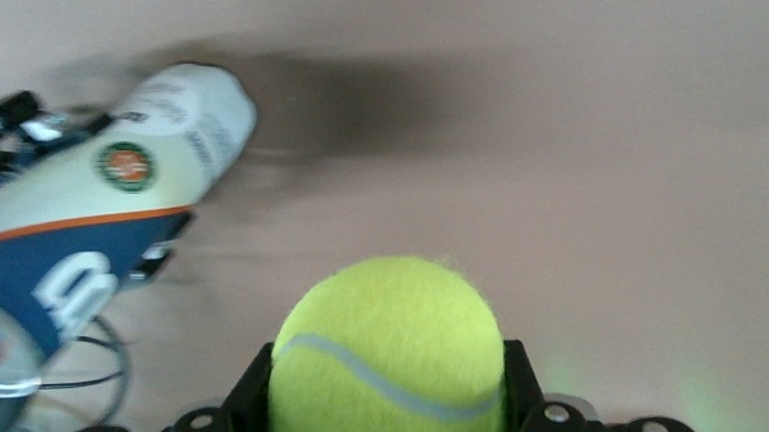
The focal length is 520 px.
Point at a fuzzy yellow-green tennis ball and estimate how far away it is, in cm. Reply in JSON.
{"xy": [387, 374], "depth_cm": 11.7}
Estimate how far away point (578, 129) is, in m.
0.339
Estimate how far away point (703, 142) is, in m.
0.329
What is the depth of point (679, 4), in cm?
28.0
